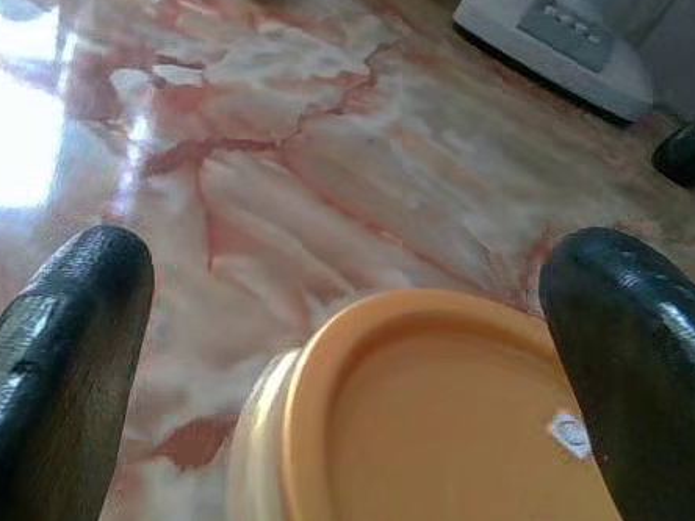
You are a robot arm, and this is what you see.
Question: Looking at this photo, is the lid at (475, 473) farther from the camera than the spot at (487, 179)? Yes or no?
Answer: No.

